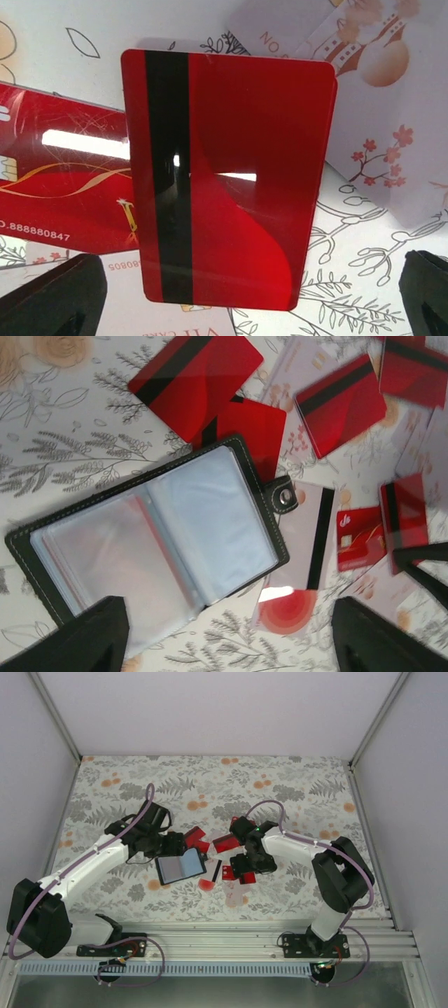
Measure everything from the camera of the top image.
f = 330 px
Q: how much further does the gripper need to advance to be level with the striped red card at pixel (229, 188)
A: Roughly 1.4 cm.
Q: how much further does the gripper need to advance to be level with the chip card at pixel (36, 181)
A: Roughly 1.6 cm.
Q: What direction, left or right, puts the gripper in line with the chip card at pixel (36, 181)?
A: Left.
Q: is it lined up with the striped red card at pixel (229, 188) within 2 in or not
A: Yes.
